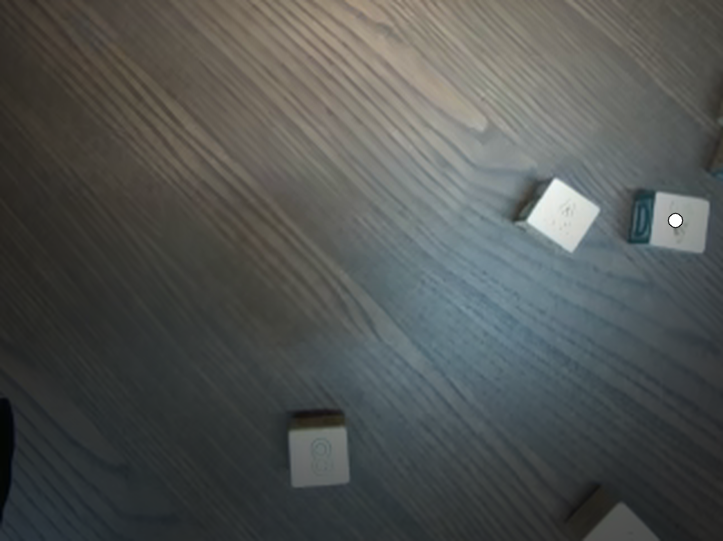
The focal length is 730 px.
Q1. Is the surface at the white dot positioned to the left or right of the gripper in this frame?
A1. Right

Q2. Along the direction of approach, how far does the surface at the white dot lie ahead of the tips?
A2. ~280 mm

